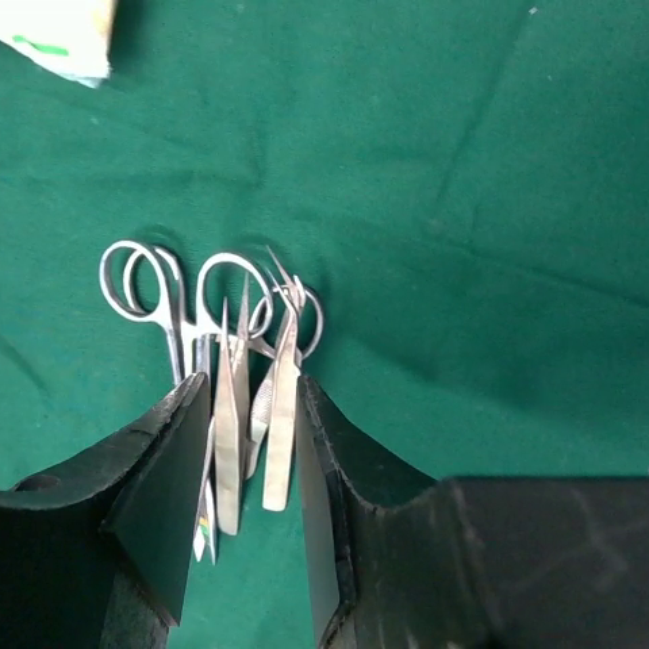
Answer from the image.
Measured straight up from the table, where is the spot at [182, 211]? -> 0.0 cm
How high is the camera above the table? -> 15.5 cm
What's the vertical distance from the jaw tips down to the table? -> 3.8 cm
